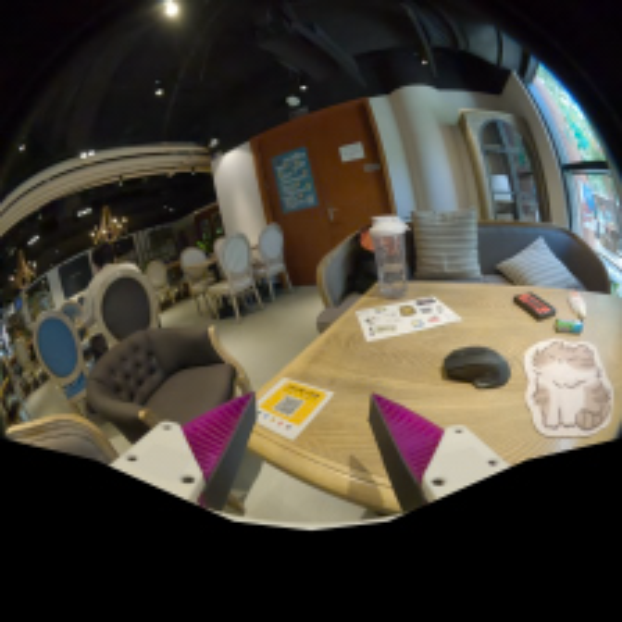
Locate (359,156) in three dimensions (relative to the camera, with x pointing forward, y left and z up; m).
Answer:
(2.504, -0.588, 1.872)

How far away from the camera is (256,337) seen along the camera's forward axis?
244.0 centimetres

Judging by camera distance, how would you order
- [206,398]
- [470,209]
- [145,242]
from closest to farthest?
[206,398]
[470,209]
[145,242]

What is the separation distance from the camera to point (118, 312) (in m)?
1.204

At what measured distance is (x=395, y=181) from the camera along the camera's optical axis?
239.6cm

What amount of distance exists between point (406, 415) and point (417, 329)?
1.283 ft

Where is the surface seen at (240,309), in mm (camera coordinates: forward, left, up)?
(3367, 1015, 7)

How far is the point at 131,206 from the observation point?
3823 millimetres

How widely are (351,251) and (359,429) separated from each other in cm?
134.8

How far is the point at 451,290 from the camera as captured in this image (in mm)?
608

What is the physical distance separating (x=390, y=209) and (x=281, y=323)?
1.875 meters

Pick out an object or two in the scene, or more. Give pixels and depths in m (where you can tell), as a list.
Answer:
- printed paper sheet (409, 320): 0.514 m
- grey sofa (492, 248): 1.156 m
- white cat-shaped mat (570, 387)
- small yellow-and-white card (292, 409): 0.341 m
- wide light wooden desk (417, 362): 0.375 m
- dark computer mouse (476, 365): 0.278 m

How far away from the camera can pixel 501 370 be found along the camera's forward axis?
0.261 metres

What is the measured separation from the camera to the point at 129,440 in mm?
663

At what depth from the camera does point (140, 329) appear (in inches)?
52.53

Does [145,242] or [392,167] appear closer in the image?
[392,167]

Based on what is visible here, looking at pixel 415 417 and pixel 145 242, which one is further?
pixel 145 242

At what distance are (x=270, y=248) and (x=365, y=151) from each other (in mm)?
1796
